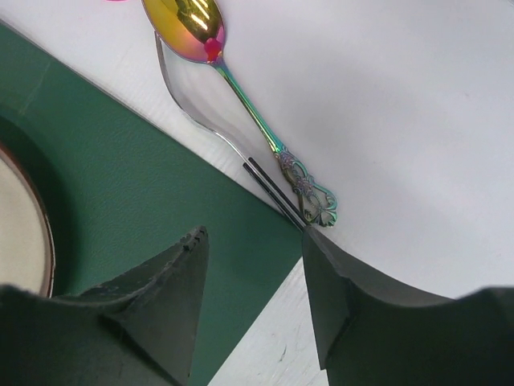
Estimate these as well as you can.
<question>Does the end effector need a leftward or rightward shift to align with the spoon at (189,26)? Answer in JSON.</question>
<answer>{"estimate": "left"}</answer>
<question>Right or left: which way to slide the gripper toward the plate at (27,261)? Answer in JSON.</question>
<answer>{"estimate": "left"}</answer>
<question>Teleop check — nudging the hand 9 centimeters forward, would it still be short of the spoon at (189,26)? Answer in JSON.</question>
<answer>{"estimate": true}</answer>
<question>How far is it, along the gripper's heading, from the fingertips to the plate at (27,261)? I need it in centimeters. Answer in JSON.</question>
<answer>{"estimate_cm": 2}</answer>
